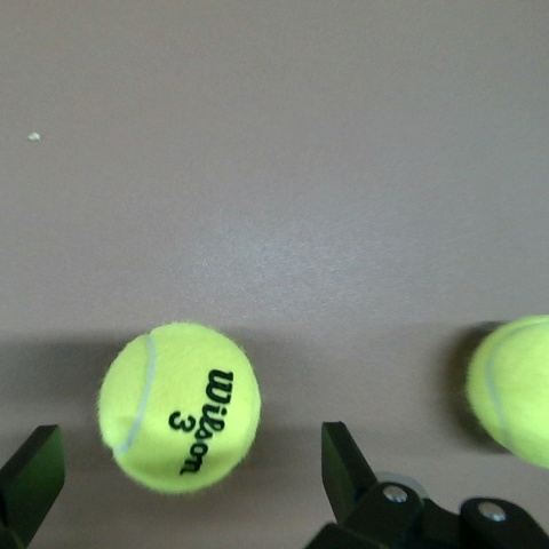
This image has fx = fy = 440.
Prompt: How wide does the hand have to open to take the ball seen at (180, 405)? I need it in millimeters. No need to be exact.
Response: 65

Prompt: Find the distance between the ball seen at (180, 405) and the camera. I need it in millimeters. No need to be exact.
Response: 163

